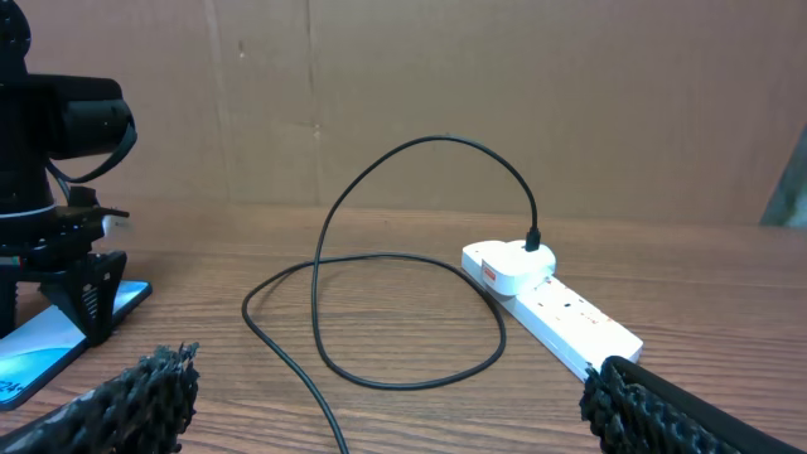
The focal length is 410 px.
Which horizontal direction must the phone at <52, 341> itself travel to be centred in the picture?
right
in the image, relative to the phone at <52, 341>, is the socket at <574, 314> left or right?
right
